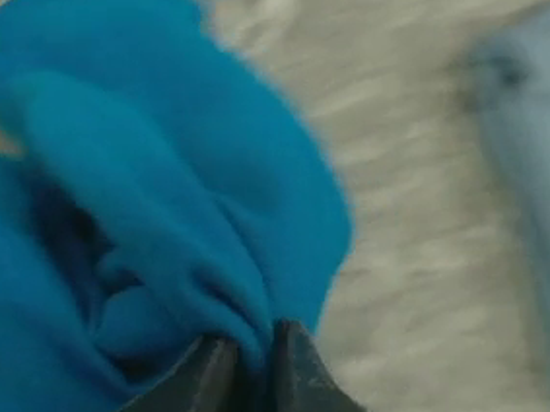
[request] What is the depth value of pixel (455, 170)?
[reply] About 41.4 cm
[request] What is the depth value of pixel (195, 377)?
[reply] About 11.0 cm
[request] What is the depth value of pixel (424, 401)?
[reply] About 39.2 cm
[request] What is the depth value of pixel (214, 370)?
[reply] About 11.7 cm
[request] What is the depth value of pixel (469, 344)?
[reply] About 40.9 cm
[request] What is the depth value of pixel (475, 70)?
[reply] About 41.1 cm
